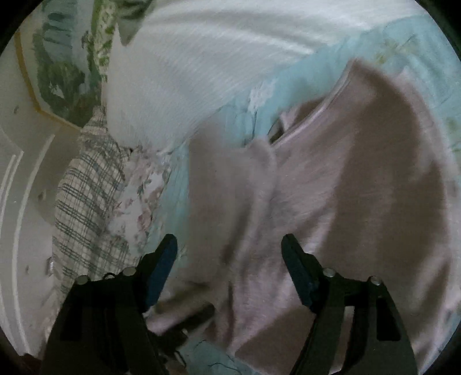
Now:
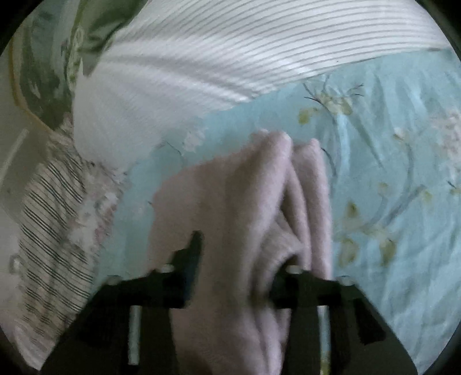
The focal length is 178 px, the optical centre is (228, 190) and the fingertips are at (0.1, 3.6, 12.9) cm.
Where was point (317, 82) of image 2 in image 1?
[377, 33]
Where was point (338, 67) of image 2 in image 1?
[389, 22]
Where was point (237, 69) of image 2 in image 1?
[301, 20]
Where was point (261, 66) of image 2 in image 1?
[324, 19]
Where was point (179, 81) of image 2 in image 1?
[239, 36]
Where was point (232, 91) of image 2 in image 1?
[297, 43]
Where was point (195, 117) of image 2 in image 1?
[258, 74]
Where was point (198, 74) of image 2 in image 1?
[261, 26]
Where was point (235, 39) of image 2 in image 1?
out of view
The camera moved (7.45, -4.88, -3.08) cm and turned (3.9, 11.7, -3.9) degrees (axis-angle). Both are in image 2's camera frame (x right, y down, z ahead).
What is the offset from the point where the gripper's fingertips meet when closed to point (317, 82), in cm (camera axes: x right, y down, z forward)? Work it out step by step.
Match in image 1: (377, 33)
Lens distortion: too large to triangulate
Estimated depth ≈ 17.3 cm
Right of the camera ≈ 11.2 cm
Down from the camera ≈ -13.6 cm
Offset = (right, down, depth) - fingertips = (11.2, -13.6, 17.3) - (0.1, 3.6, 12.9) = (11.1, -17.2, 4.4) cm
Is that point where the fingertips would close? no
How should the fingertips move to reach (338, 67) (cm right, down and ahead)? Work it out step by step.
Match in image 1: (389, 22)
Lens distortion: too large to triangulate
Estimated depth ≈ 15.6 cm
Right of the camera ≈ 14.2 cm
Down from the camera ≈ -16.0 cm
Offset = (right, down, depth) - fingertips = (14.2, -16.0, 15.6) - (0.1, 3.6, 12.9) = (14.1, -19.6, 2.7) cm
Is that point where the fingertips would close? no
